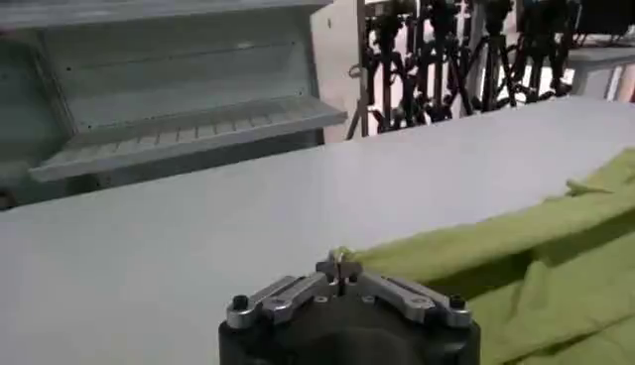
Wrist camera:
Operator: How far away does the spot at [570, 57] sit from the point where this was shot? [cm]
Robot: About 150.1 centimetres
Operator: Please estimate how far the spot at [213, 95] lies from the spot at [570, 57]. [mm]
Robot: About 1607 millimetres
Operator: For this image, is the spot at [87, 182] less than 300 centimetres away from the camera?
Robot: Yes
